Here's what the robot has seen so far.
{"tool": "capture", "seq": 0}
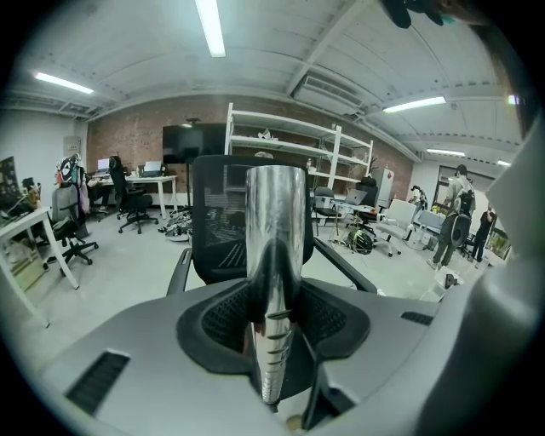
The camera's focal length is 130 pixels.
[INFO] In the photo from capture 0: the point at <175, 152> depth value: 1.98 m
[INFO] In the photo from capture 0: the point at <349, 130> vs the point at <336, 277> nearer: the point at <336, 277>
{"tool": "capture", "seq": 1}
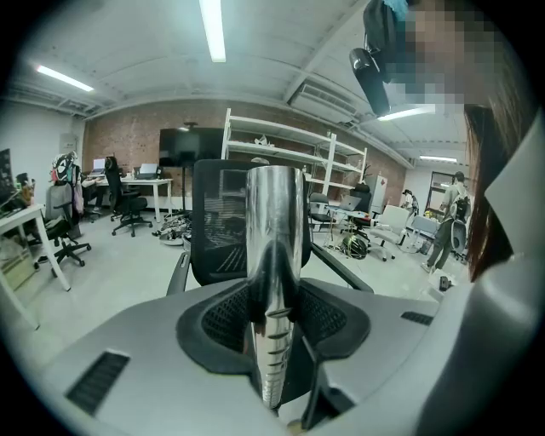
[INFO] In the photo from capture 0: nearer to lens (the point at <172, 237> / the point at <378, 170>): the point at <172, 237>
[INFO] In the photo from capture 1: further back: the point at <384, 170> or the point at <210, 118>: the point at <384, 170>
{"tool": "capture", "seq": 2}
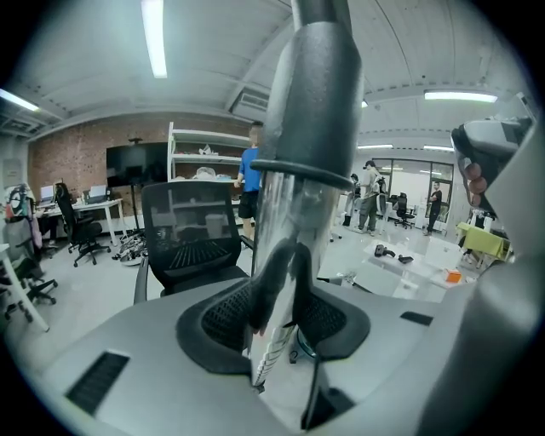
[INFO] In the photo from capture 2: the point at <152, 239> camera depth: 0.49 m
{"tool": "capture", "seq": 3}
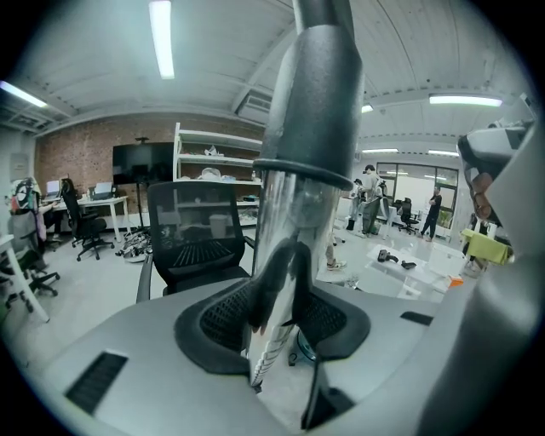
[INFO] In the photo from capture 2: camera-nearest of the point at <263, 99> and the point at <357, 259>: the point at <357, 259>
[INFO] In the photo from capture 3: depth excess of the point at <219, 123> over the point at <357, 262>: 0.84 m
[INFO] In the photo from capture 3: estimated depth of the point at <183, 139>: 2.15 m
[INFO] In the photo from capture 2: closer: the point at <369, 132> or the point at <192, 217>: the point at <192, 217>
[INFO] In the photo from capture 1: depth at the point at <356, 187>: 2.67 m
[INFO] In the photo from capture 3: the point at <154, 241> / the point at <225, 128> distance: 3.25 m
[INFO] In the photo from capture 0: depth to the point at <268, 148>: 2.69 m
